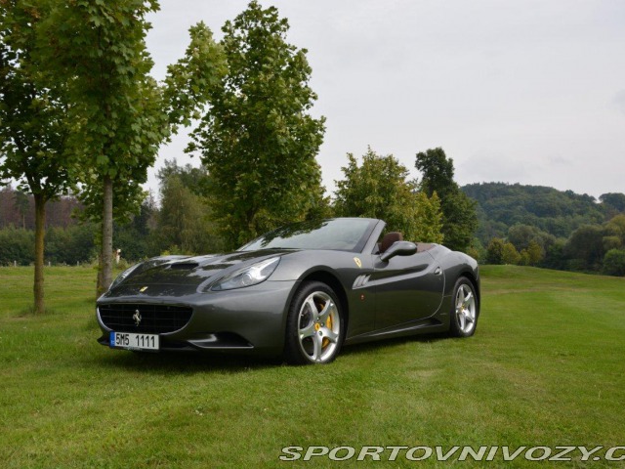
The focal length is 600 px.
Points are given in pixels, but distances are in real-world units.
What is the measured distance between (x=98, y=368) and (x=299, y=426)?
8.22ft

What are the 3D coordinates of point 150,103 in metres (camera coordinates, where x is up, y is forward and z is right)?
(1.89, 8.61, -2.33)

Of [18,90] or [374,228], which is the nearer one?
[374,228]

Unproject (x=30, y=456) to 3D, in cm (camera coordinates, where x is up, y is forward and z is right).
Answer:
(-99, 267, -126)

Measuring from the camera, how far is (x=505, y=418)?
3305 millimetres

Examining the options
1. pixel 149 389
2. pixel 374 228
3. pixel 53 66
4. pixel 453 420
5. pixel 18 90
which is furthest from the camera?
pixel 18 90

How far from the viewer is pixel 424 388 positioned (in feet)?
13.4

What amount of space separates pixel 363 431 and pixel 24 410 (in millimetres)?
2010

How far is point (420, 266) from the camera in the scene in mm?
6736

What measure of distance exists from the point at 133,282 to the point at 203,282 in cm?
82

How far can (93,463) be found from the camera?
8.48ft

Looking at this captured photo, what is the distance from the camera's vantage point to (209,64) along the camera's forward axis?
354 inches

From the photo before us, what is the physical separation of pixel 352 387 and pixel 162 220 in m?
71.1

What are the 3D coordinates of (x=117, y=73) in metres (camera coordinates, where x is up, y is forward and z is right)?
(2.14, 7.97, -2.60)

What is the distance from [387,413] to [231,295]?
1801 millimetres

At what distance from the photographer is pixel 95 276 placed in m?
28.6

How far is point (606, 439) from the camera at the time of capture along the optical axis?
9.79 feet

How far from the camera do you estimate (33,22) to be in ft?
33.5

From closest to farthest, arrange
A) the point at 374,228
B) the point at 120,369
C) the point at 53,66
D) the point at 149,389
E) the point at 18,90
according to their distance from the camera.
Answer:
1. the point at 149,389
2. the point at 120,369
3. the point at 374,228
4. the point at 53,66
5. the point at 18,90

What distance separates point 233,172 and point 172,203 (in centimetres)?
6107

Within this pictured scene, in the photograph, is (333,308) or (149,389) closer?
(149,389)

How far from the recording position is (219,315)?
182 inches
